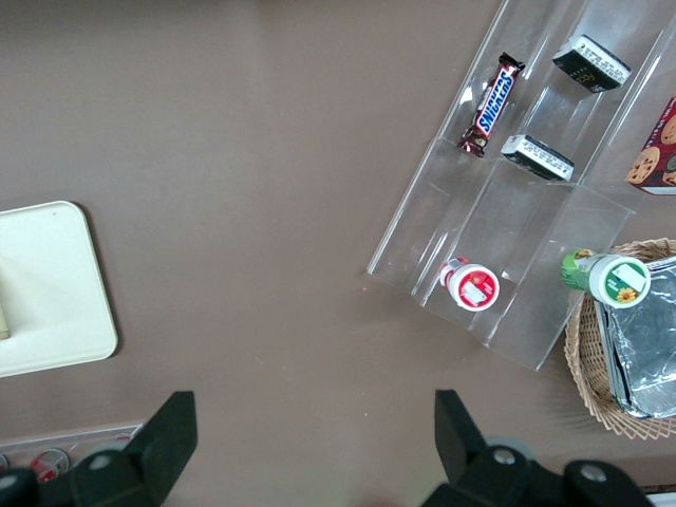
Input: Pixel <214, 97> — depth?
Output: 595 millimetres
Input: Estimate the real-world distance between pixel <106, 289> and pixel <379, 248>.
Output: 414 millimetres
Input: Work out how far pixel <582, 160> is from the camera's viewpoint.
Output: 595 millimetres
